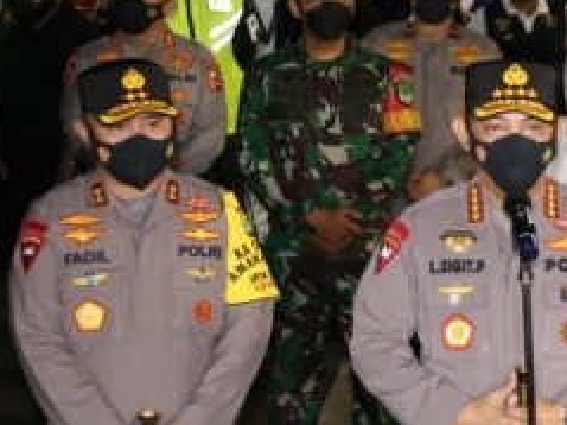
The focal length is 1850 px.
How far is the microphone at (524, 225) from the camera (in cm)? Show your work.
Edge pixels: (515, 197), (530, 263)
Real size across the line of sight ≈ 16.4 cm
Size in the image = √((530 - 515)² + (263 - 197)²) = 68 px
Distance from the camera = focal length · real size / size in the image = 1850 · 16.4 / 68 = 446.2 cm
